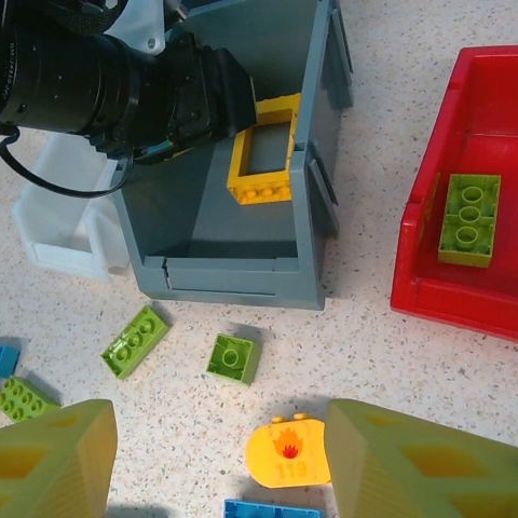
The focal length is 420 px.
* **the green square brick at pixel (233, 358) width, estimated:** 36 mm.
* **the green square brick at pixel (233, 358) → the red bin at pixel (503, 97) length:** 272 mm.
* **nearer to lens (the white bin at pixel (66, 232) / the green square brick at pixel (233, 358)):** The green square brick.
